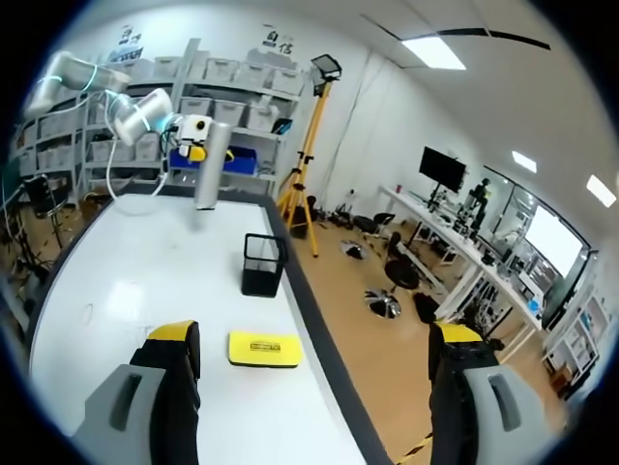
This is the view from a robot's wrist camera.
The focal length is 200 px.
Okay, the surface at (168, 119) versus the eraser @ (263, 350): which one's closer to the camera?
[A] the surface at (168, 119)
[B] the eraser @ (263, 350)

[B]

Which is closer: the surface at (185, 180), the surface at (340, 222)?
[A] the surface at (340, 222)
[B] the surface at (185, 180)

[B]

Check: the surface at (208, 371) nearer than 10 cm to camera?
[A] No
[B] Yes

[A]

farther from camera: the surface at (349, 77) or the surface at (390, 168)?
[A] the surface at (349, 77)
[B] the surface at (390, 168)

[B]

